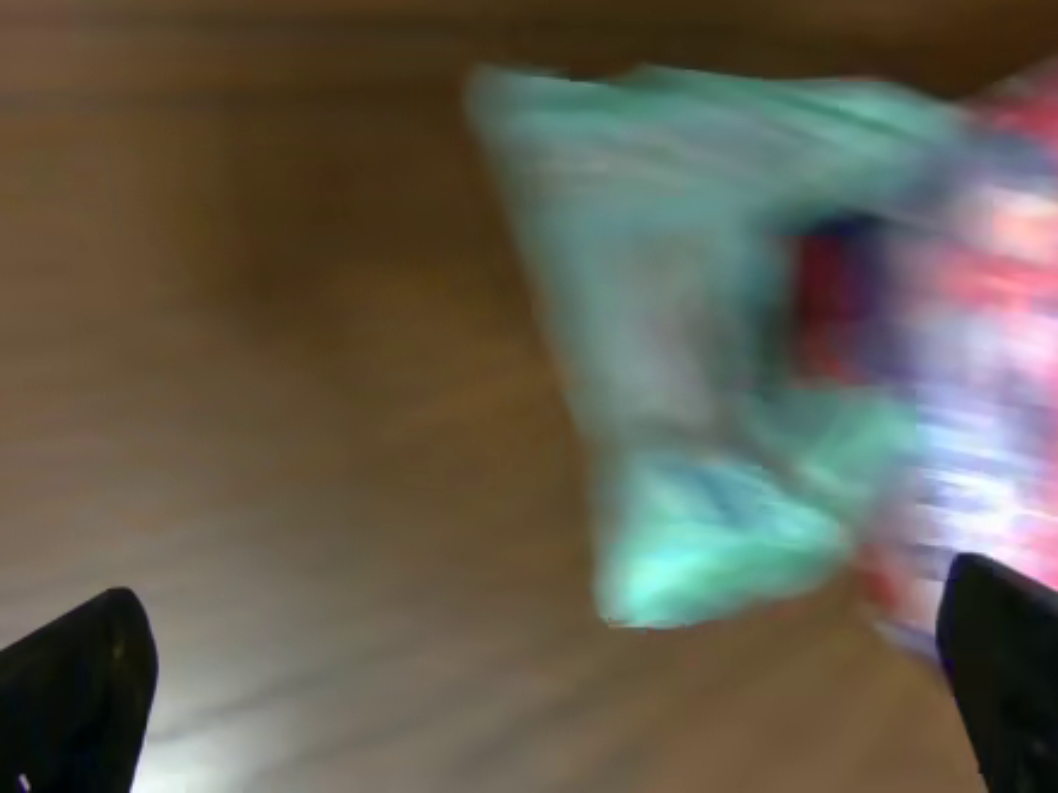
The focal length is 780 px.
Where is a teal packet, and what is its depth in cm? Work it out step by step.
Pixel: (667, 167)
Edges: (714, 75), (714, 616)
Size in the image = 616 - 75 = 541 px
Real size ≈ 13.3 cm
Distance = focal length · real size / size in the image = 780 · 13.3 / 541 = 19.2 cm
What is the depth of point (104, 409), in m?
0.164
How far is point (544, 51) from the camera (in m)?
0.180
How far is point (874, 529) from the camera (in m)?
0.201
